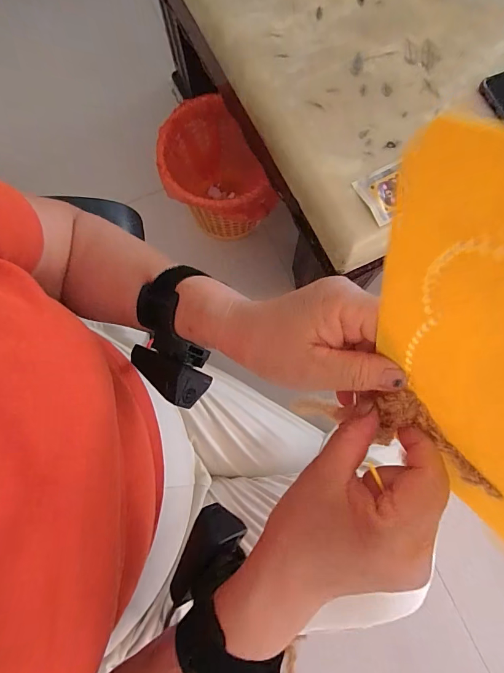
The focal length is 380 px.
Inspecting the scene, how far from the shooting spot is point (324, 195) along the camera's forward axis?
474mm

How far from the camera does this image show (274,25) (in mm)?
495

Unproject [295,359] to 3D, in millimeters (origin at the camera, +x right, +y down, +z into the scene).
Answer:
(24, 13, 209)

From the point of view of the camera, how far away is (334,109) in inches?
18.74

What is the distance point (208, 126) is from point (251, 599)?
33.28 inches

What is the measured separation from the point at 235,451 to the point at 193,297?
225mm

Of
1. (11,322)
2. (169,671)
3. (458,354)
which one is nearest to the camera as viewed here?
(458,354)

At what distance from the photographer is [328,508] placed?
7.66 inches

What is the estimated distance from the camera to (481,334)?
0.15 meters

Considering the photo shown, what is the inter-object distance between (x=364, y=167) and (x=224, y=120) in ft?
1.50

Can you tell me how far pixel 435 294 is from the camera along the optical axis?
156mm

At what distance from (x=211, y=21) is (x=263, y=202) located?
0.33 metres

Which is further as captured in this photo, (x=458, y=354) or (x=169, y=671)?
(x=169, y=671)

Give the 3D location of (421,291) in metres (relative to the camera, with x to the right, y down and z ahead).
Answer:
(0.071, -0.019, 0.159)

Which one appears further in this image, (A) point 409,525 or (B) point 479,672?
(B) point 479,672

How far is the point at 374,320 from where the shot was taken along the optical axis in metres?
0.20

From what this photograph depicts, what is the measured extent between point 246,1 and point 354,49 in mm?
165

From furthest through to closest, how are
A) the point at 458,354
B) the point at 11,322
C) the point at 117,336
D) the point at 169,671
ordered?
the point at 117,336
the point at 169,671
the point at 11,322
the point at 458,354

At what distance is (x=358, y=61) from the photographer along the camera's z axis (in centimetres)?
48.2

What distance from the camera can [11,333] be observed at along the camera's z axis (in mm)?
203

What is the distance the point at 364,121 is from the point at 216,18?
25.8 centimetres

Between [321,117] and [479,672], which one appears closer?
[321,117]

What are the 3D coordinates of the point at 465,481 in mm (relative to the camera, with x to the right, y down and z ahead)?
(109, 74, 193)
